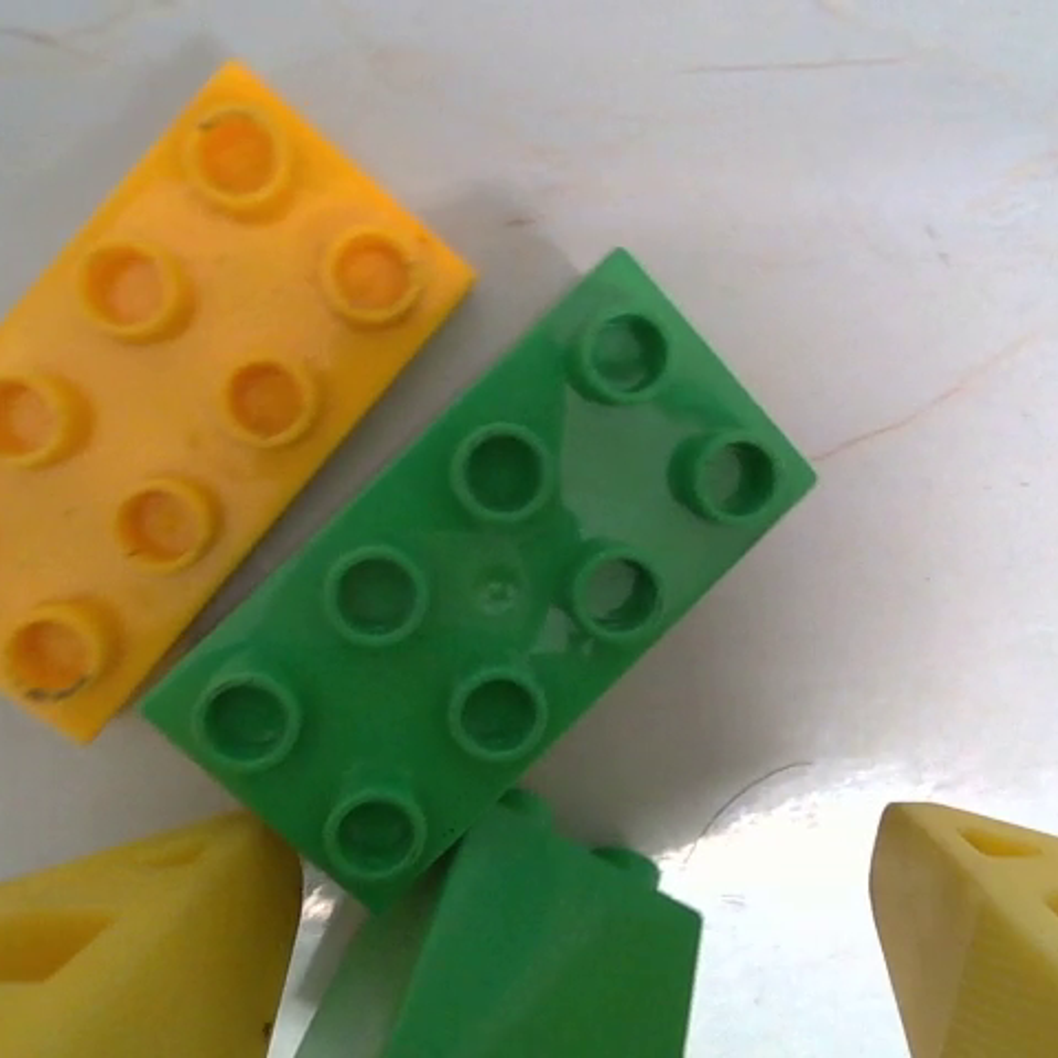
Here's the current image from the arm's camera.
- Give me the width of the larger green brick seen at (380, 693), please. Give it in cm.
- Maybe 3.1 centimetres.
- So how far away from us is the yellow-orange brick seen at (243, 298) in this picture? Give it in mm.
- Roughly 85 millimetres from the viewpoint.
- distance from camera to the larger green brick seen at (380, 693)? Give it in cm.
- 8.2 centimetres, roughly.
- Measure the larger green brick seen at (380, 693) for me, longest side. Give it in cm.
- I'd say 6.2 centimetres.
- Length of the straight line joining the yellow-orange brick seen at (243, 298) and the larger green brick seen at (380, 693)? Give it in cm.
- roughly 4.1 centimetres
